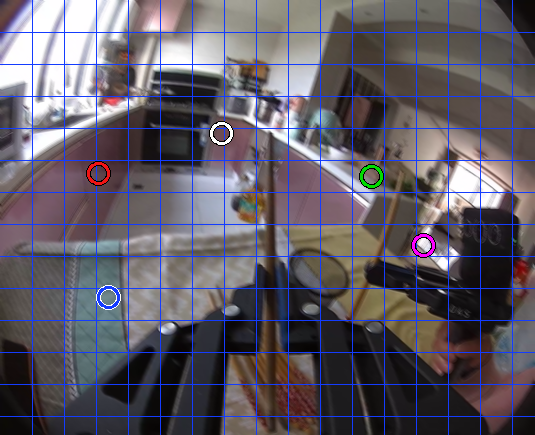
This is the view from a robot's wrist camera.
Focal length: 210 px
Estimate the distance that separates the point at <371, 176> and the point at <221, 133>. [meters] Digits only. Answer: 1.78
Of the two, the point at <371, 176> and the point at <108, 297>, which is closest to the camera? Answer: point at <108, 297>
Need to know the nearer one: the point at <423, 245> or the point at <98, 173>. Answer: point at <98, 173>
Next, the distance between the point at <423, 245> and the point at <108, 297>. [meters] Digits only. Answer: 5.00
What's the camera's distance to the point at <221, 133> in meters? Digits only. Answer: 2.19
